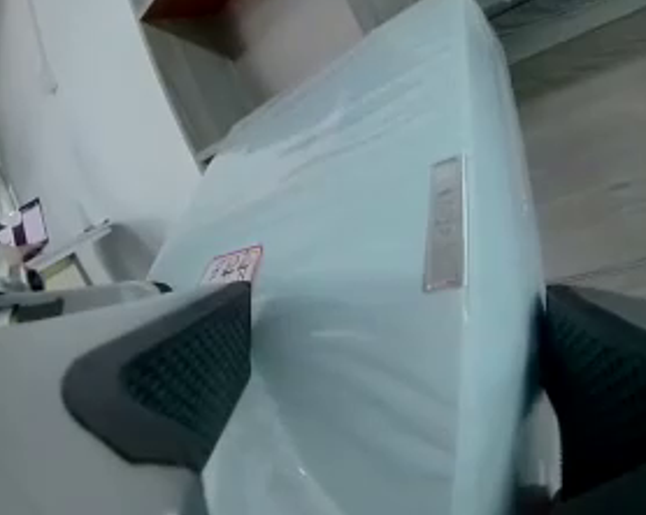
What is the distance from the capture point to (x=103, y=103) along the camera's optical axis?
881 mm

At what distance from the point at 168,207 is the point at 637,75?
980 mm

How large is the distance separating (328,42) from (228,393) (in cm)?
41.5

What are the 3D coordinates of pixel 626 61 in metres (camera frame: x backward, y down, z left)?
(-0.214, -0.161, -0.282)

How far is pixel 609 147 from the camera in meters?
0.273

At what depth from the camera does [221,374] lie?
10.1 centimetres

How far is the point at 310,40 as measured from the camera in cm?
40.1

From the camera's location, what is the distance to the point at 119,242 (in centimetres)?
130.3

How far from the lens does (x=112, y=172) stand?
104.3 centimetres

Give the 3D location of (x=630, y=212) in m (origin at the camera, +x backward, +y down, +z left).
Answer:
(-0.299, -0.023, -0.330)

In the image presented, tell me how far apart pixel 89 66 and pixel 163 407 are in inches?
44.71

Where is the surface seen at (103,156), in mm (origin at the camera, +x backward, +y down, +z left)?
(-1037, -265, 701)

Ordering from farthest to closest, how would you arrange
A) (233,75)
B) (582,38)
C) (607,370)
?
(233,75) → (582,38) → (607,370)

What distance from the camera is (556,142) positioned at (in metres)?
0.303

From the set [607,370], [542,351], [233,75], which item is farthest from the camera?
[233,75]

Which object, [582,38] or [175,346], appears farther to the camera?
[582,38]

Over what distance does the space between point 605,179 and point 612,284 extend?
0.126 metres

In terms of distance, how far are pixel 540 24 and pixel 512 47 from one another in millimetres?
36

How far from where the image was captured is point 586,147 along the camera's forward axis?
287 mm

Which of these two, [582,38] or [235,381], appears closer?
[235,381]

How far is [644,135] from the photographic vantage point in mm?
245

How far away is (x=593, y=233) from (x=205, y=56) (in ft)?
1.879

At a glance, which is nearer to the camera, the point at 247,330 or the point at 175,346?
the point at 175,346
